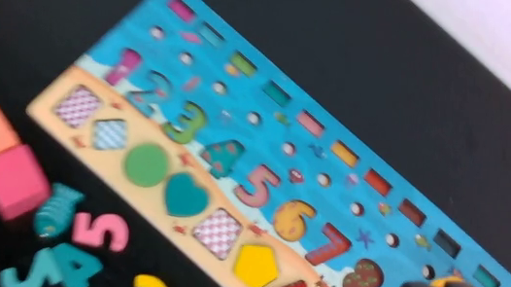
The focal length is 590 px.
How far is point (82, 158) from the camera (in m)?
0.461
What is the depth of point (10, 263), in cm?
42.5
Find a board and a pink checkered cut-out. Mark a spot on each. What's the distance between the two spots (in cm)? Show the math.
Board: pixel (294, 216), depth: about 49.0 cm
Pink checkered cut-out: pixel (217, 233), depth: about 46.8 cm
Difference across the image: about 6.7 cm
Depth difference = 49.0 - 46.8 = 2.2 cm
Distance = sqrt(difference across the image^2 + depth difference^2) = sqrt(6.7^2 + 2.2^2) = 7.1 cm
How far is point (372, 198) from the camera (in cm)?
51.3
